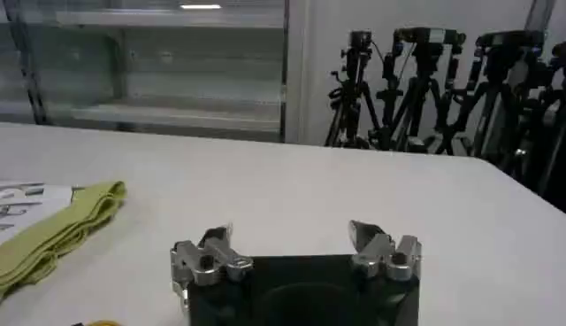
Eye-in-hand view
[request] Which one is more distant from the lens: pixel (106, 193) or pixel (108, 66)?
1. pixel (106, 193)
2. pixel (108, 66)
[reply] 2. pixel (108, 66)
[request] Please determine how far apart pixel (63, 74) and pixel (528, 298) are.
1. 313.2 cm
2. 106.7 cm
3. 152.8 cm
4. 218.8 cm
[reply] 3. 152.8 cm
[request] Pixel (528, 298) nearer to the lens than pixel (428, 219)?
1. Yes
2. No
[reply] 1. Yes
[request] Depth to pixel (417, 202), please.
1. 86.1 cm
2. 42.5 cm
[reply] 2. 42.5 cm
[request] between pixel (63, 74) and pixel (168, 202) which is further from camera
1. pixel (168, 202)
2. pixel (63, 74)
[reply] 2. pixel (63, 74)
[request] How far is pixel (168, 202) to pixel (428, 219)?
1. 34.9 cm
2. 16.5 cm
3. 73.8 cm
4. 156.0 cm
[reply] 1. 34.9 cm
